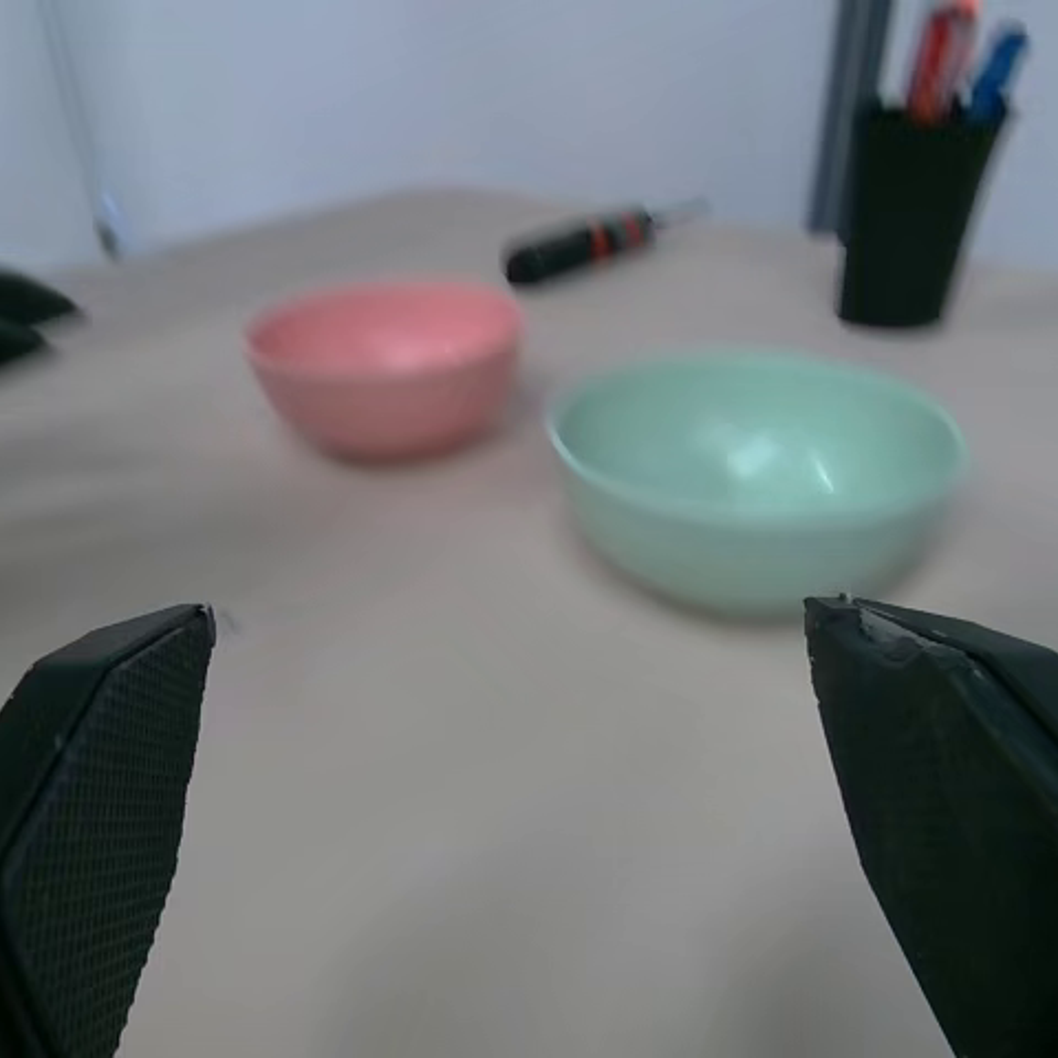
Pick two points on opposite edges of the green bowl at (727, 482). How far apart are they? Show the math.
Physical size ≈ 11.3 cm
Edges: (567, 482), (957, 482)
Size in pixels = 957 - 567 = 390 px
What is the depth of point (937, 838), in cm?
7.2
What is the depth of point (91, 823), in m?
0.068
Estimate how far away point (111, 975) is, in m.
0.071
